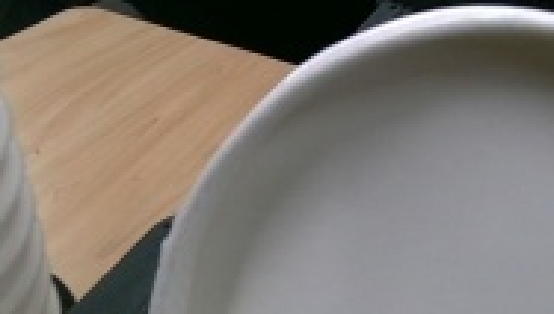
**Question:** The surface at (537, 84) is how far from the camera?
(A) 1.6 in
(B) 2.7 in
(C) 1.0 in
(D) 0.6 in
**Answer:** (B) 2.7 in

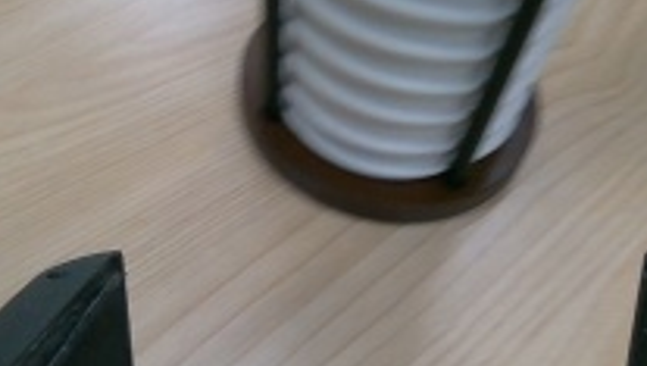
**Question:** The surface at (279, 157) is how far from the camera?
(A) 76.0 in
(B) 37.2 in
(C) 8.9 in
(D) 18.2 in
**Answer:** (C) 8.9 in

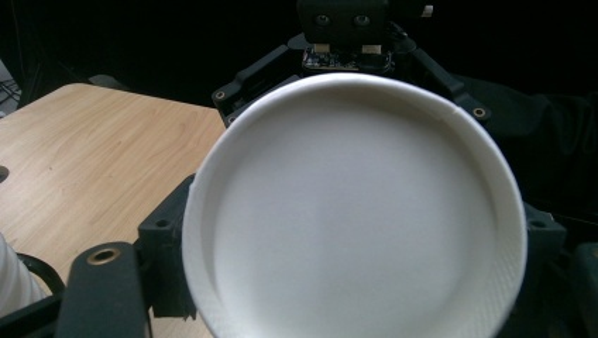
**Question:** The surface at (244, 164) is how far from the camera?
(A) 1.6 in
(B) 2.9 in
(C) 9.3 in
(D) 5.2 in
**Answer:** (B) 2.9 in

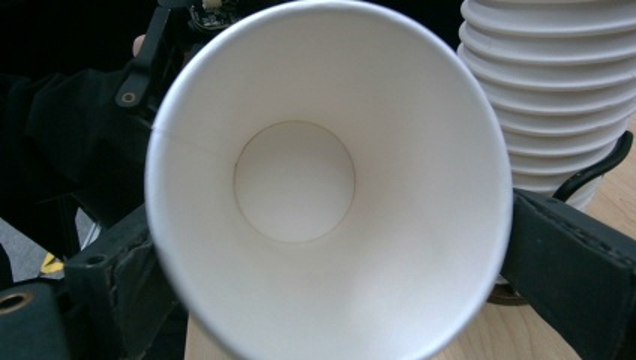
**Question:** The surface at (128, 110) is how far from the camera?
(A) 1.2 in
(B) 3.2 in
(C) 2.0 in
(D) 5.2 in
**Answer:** (D) 5.2 in

